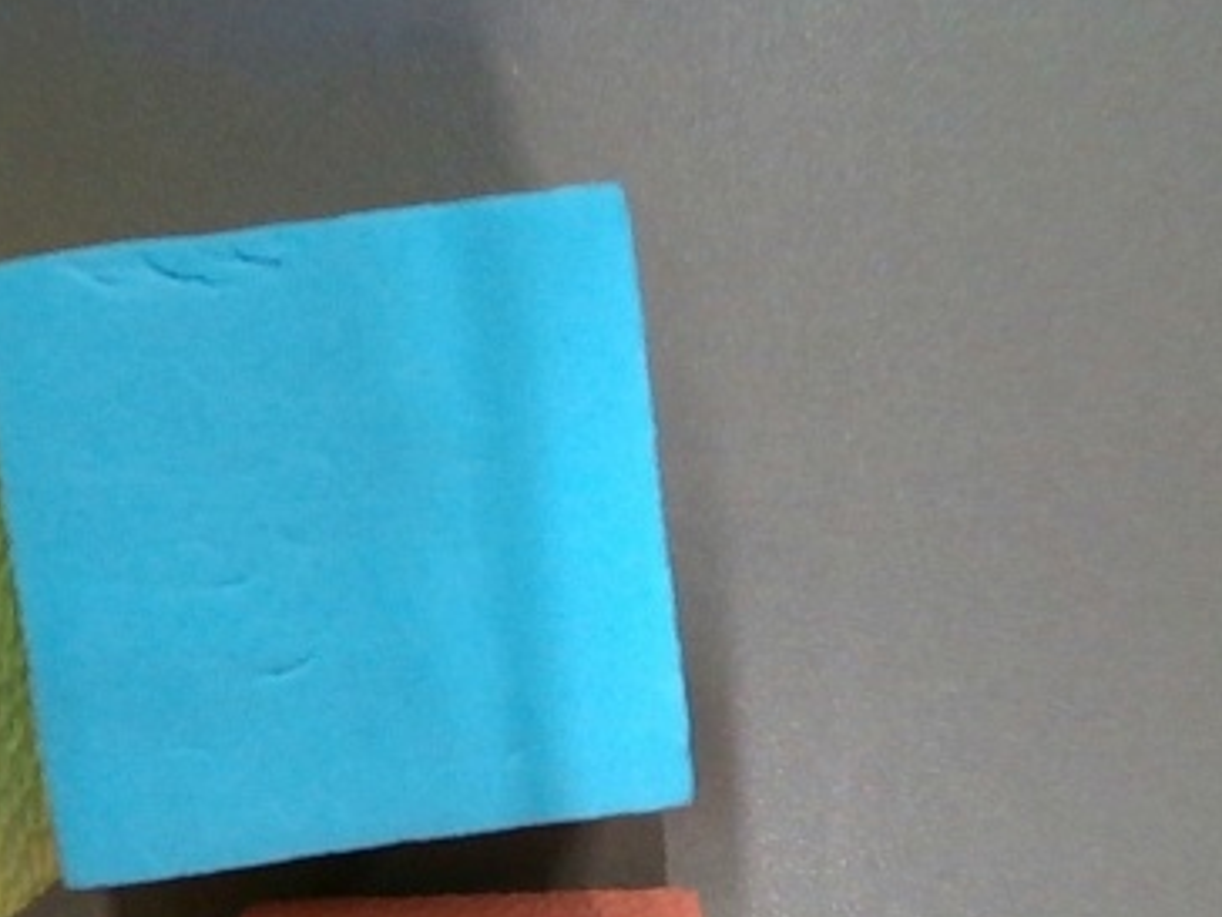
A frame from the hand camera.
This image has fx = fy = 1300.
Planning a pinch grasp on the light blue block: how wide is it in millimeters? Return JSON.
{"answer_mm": 60}

